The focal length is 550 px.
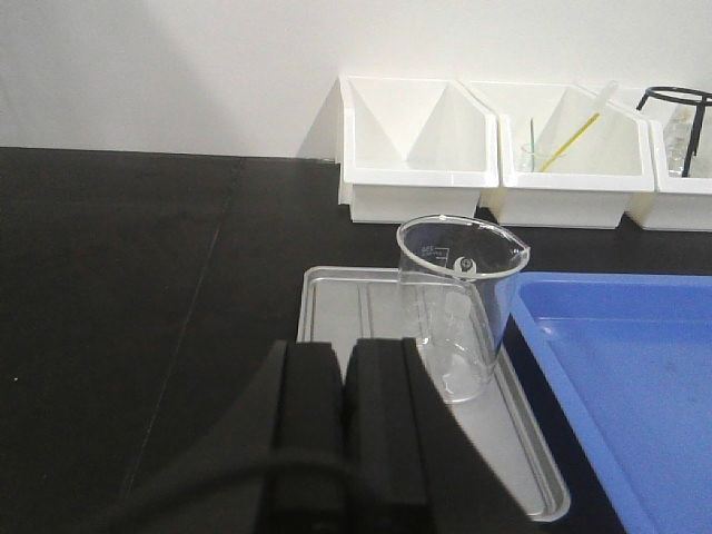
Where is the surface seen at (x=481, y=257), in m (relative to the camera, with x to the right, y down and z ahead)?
(0.089, 0.009, 0.356)

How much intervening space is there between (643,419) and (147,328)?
13.33 inches

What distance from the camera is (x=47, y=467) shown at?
293mm

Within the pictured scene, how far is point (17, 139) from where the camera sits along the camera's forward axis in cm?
73.3

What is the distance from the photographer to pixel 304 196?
636 mm

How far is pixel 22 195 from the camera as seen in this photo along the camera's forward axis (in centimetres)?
60.2

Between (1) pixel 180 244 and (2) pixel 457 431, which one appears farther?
(1) pixel 180 244

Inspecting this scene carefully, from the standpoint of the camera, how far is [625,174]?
1.892 ft

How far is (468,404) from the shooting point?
34.5 centimetres

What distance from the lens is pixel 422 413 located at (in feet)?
0.297

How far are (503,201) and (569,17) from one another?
293mm

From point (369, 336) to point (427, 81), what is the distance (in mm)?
426

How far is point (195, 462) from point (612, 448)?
318mm

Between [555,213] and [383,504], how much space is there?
56.0 cm

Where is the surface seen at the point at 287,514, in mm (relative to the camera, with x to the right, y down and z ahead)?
(-7, 34, 70)

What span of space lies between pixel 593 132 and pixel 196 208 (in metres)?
0.461

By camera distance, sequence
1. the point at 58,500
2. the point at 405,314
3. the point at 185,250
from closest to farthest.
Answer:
the point at 58,500 → the point at 405,314 → the point at 185,250

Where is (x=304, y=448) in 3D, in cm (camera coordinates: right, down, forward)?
(-0.6, 3.0, 8.2)

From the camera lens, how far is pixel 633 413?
13.73 inches

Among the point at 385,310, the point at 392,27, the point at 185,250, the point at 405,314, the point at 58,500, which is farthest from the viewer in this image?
the point at 392,27

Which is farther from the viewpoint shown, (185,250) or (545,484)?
(185,250)

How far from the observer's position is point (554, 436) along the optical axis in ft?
1.058
